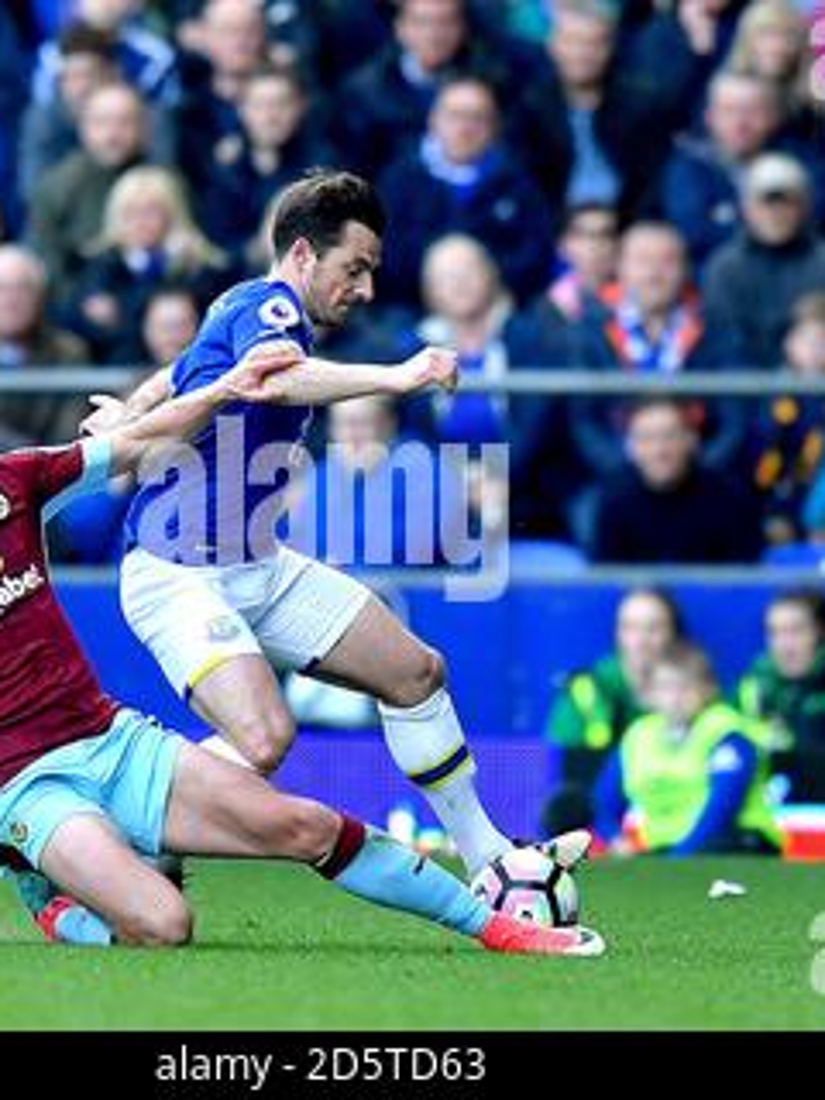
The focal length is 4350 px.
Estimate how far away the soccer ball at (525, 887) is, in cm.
1195.3
